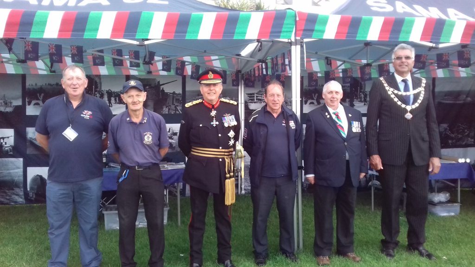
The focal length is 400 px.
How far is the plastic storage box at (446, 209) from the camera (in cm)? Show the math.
Edges: (428, 209), (460, 209)
True size ≈ 41.2 cm
Size in the image = 460 - 428 = 32 px
Depth = focal length × true size / size in the image = 400 × 41.2 / 32 = 515.0 cm
